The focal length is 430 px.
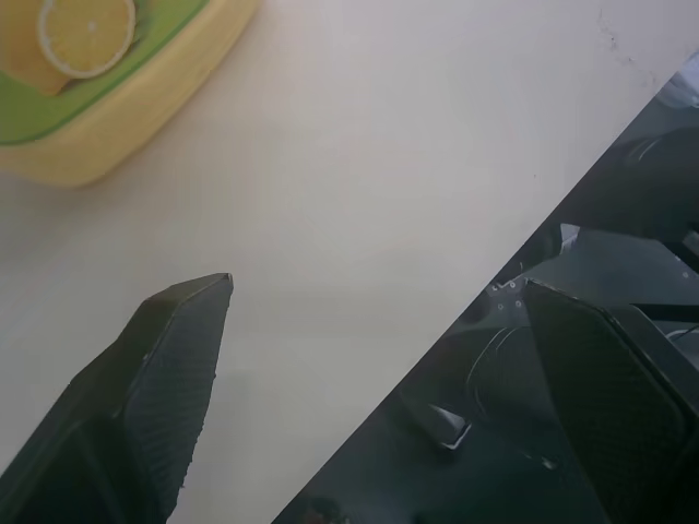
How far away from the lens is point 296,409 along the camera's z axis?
0.116 metres

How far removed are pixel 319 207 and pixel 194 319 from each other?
75 millimetres

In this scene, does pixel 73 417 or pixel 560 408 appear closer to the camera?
pixel 73 417

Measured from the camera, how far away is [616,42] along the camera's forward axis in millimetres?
174

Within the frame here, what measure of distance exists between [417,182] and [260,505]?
0.108 meters

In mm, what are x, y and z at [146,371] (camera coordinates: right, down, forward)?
(-29, 15, 61)

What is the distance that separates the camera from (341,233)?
5.55 inches

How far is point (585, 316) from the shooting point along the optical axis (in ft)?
0.253

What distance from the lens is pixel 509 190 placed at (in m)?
0.150

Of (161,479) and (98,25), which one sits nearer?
(161,479)

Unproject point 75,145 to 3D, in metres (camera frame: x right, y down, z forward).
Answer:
(-0.082, -0.035, 0.127)

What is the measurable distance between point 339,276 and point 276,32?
0.337ft

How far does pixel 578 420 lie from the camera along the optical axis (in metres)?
0.075

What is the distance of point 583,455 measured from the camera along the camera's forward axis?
7.4 cm

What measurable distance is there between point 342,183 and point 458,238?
4.3 centimetres

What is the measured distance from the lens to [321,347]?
12.5cm

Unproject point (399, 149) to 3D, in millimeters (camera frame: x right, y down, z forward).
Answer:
(18, -41, 152)

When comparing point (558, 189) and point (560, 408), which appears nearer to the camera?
point (560, 408)

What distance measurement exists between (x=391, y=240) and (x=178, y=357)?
3.39 inches

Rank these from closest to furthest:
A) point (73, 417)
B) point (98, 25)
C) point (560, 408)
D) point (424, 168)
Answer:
1. point (73, 417)
2. point (560, 408)
3. point (98, 25)
4. point (424, 168)

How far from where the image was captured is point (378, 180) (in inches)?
5.84

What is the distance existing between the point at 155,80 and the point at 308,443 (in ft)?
0.371

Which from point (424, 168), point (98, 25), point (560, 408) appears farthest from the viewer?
point (424, 168)
